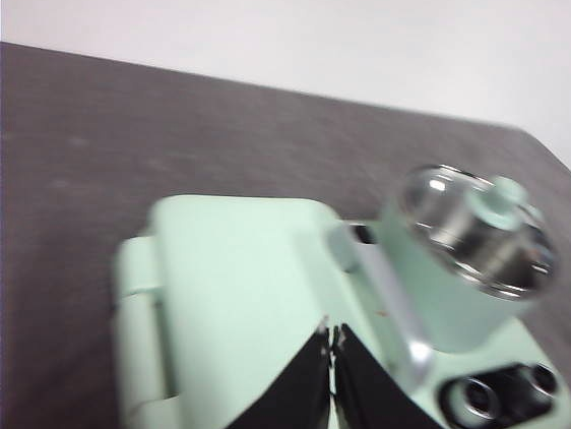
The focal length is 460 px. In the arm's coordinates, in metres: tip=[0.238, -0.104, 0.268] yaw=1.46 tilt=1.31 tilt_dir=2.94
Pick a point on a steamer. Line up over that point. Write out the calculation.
Steamer: pixel (462, 264)
Where the gripper would land: below the picture
Gap right in the picture: about 0.138 m
Gap up in the picture: about 0.187 m
Picture right, in the arm's axes = (cos(yaw), sin(yaw)) = (cos(1.46), sin(1.46)) = (0.111, 0.994)
Picture up, in the arm's axes = (-sin(yaw), cos(yaw)) = (-0.994, 0.111)
Move = gap right * picture right + gap up * picture up = 0.138 * (0.111, 0.994) + 0.187 * (-0.994, 0.111) = (-0.171, 0.158) m
New position = tip + move = (0.238, -0.104) + (-0.171, 0.158) = (0.067, 0.054) m
Length of the move = sqrt((-0.171)^2 + 0.158^2) = 0.233 m
Lined up before the move (within 0.02 m)? 0.233 >= 0.02, so no
